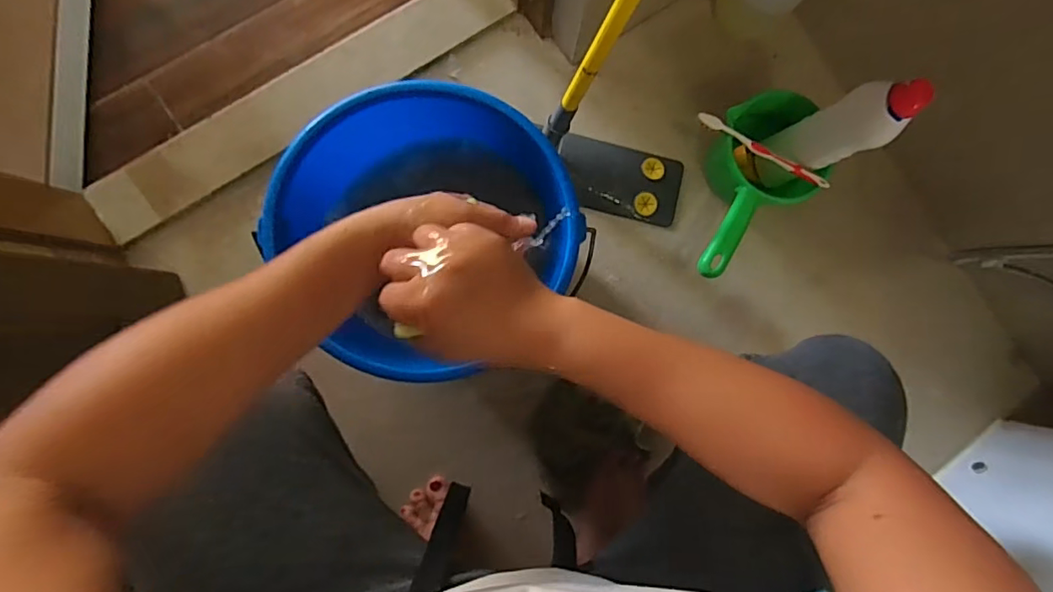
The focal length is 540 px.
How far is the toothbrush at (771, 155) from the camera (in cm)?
64.8
